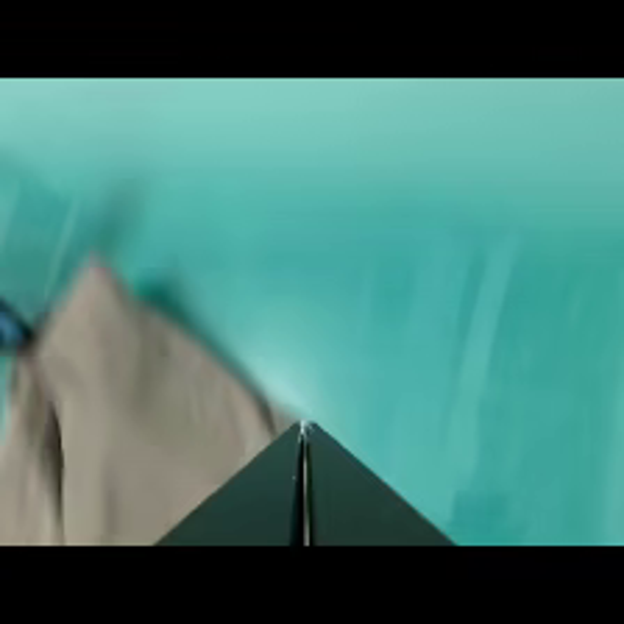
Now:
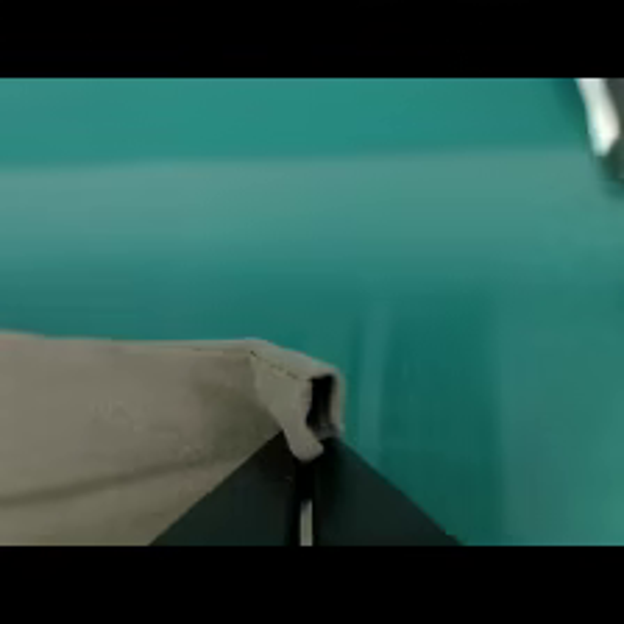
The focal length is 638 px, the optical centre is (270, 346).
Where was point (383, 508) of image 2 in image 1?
on the gripper
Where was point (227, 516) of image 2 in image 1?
on the gripper
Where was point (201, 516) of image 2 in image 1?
on the gripper
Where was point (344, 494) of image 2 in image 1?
on the gripper
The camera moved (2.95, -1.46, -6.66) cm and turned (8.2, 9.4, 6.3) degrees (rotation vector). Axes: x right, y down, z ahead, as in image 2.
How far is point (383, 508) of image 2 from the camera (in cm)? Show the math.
In image 1: it moves with the camera, so can't triangulate
Depth by eye ~ 11.8 cm
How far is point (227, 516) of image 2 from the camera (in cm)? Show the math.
In image 1: it moves with the camera, so can't triangulate
Depth by eye ~ 11.3 cm
